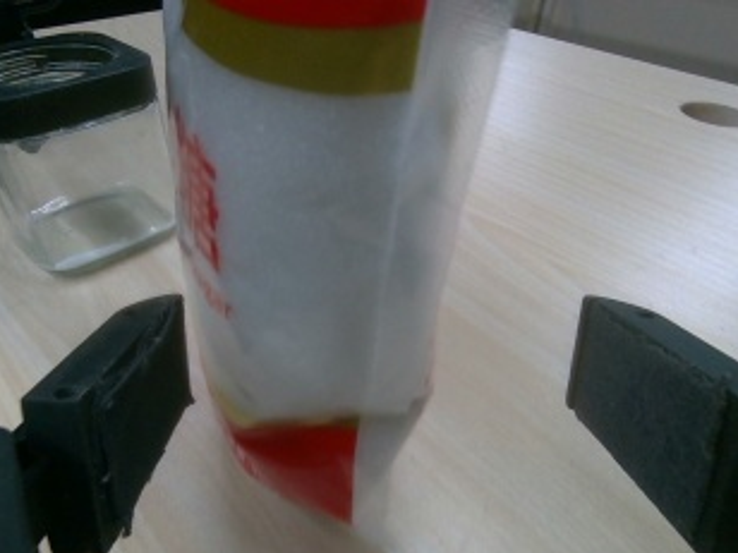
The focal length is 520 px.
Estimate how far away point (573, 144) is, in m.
0.34
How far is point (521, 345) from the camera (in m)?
0.20
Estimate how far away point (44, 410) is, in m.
0.06
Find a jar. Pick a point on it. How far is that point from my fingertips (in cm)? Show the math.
Where the fingertips would meet: pixel (370, 317), depth: about 11.2 cm
Jar: pixel (49, 96), depth: about 18.8 cm
Ahead = object depth - fingertip depth = 18.8 - 11.2 = 7.6 cm
Right of the fingertips: about -11.1 cm
Down from the fingertips: about -7.6 cm
Distance = sqrt(ahead^2 + right^2 + down^2) = sqrt(7.6^2 + (-11.1)^2 + (-7.6)^2) = 15.5 cm
